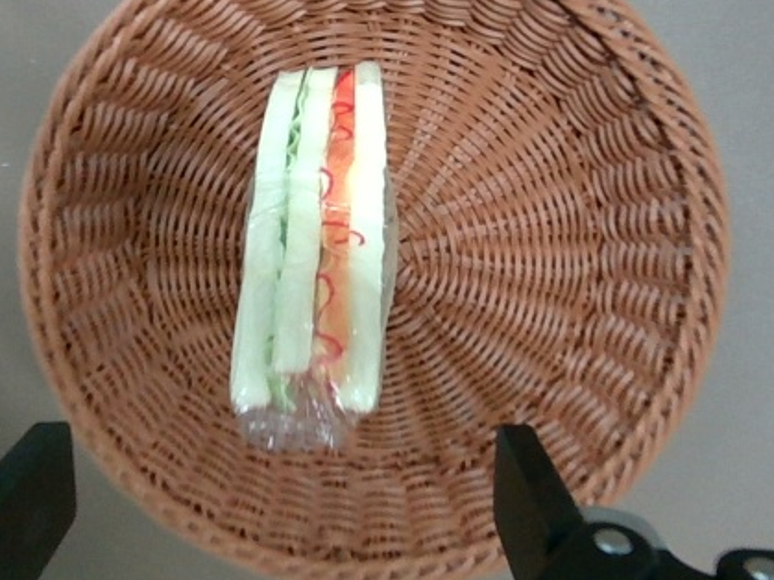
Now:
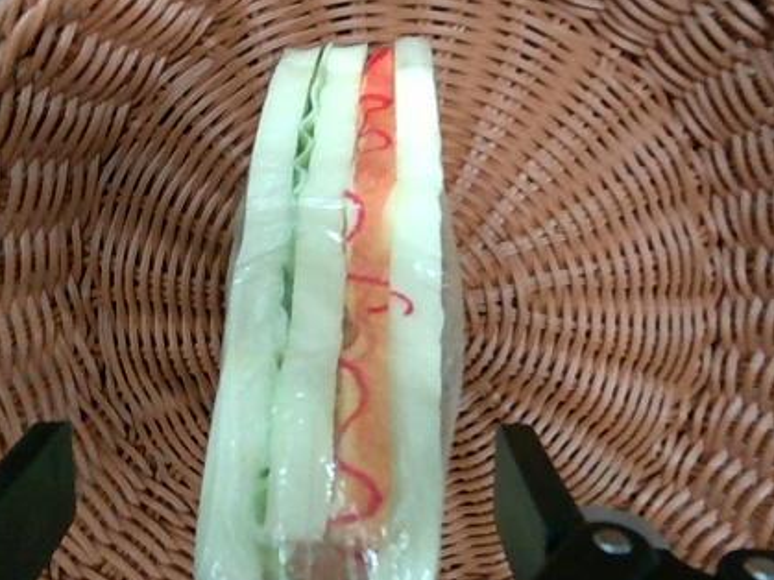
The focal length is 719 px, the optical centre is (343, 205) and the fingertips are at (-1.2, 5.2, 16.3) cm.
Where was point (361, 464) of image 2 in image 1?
[330, 332]
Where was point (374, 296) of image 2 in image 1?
[339, 233]
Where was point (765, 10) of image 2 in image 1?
[603, 42]
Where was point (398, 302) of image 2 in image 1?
[354, 236]
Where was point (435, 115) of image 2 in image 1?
[382, 116]
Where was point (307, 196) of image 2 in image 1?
[296, 172]
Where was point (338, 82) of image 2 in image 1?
[317, 94]
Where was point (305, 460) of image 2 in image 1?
[295, 327]
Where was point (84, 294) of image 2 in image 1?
[136, 252]
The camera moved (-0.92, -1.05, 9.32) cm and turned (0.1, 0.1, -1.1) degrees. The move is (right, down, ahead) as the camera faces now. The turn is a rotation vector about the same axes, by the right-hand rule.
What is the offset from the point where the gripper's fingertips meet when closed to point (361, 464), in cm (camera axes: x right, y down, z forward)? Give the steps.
Same point in image 1: (330, 332)
Lens distortion: small
Corrected for the turn = (330, 332) rotated by (-0.1, -0.1, 1.1) degrees = (326, 333)
Shift in y = 333 − 464 = -131 px
Pixels from centre = 333 − 205 = 128 px
Depth = (focal length × move down − pixels from centre × move ahead) ÷ shift = (719 × (-1.05) − 128 × 9.32) ÷ (-131) = (-754.95 − 1192.96) ÷ (-131) = -1947.91 ÷ (-131) = 14.9 cm
Right of the camera = (x − centre x) × depth ÷ focal length = (361 − 343) × 14.9 ÷ 719 = 0.4 cm
Down from the camera = (y − centre y) × depth ÷ focal length = (464 − 205) × 14.9 ÷ 719 = 5.4 cm
From the fingertips = (right, down, depth) − fingertips = (0.4, 5.4, 14.9) − (-1.2, 5.2, 16.3) = (1.6, 0.2, -1.4) cm
Between the fingers? yes
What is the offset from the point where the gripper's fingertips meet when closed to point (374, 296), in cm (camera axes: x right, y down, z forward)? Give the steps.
Same point in image 1: (339, 233)
Lens distortion: small
Corrected for the turn = (339, 233) rotated by (-0.1, -0.1, 1.1) degrees = (337, 234)
Shift in y = 234 − 296 = -62 px
Pixels from centre = 234 − 205 = 29 px
Depth = (focal length × move down − pixels from centre × move ahead) ÷ shift = (719 × (-1.05) − 29 × 9.32) ÷ (-62) = (-754.95 − 270.28) ÷ (-62) = -1025.23 ÷ (-62) = 16.5 cm
Right of the camera = (x − centre x) × depth ÷ focal length = (374 − 343) × 16.5 ÷ 719 = 0.7 cm
Down from the camera = (y − centre y) × depth ÷ focal length = (296 − 205) × 16.5 ÷ 719 = 2.1 cm
From the fingertips = (right, down, depth) − fingertips = (0.7, 2.1, 16.5) − (-1.2, 5.2, 16.3) = (1.9, -3.1, 0.2) cm
Between the fingers? no
